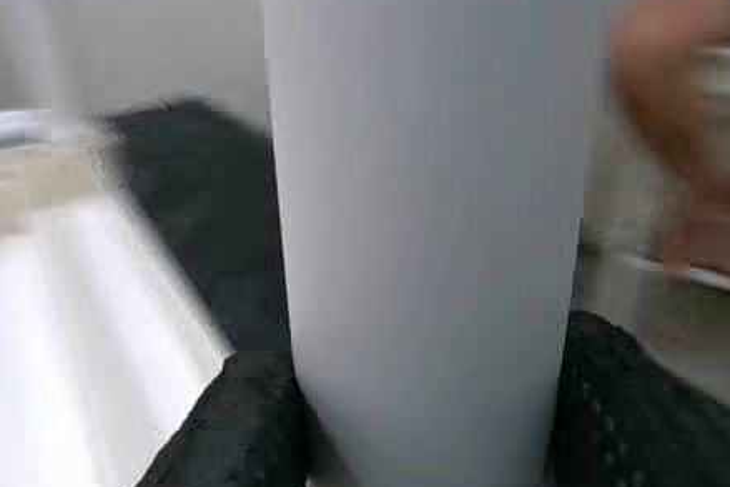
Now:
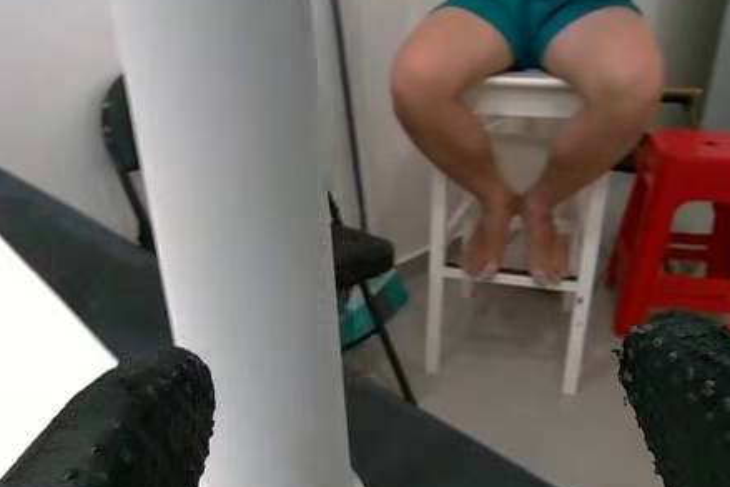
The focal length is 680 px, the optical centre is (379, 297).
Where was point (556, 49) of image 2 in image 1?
out of view
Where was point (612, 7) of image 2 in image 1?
out of view
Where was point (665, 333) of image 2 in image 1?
on the gripper
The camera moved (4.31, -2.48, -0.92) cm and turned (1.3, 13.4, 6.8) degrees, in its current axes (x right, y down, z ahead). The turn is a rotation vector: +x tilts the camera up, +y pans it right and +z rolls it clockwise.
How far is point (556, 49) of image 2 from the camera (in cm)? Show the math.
Match in image 1: out of view, so can't triangulate
Depth by eye ≈ 102.8 cm
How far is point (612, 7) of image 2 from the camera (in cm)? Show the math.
Match in image 1: out of view, so can't triangulate
Depth by eye ≈ 100.5 cm
